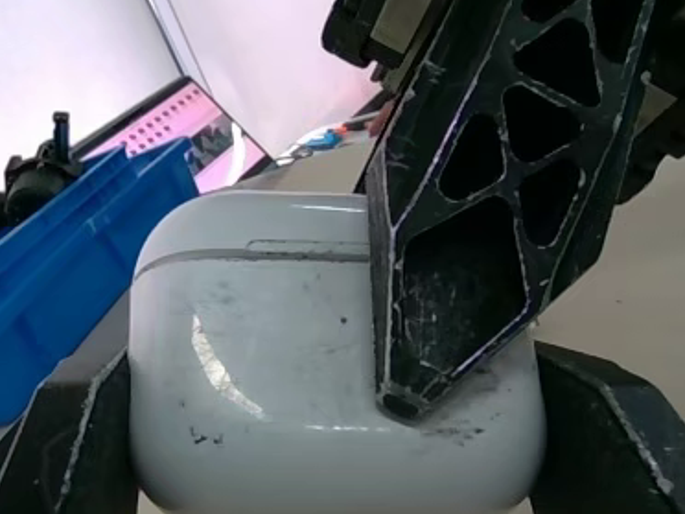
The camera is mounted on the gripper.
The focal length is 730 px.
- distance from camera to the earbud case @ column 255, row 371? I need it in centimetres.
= 8.0
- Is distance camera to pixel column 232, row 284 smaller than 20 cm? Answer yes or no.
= Yes.
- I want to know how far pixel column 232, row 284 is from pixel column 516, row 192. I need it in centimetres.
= 3.4
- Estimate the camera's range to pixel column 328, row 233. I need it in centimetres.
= 9.3
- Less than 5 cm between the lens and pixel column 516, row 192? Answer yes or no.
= No.
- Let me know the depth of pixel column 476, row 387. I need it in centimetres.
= 8.3
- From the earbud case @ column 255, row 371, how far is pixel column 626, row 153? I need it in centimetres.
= 4.9
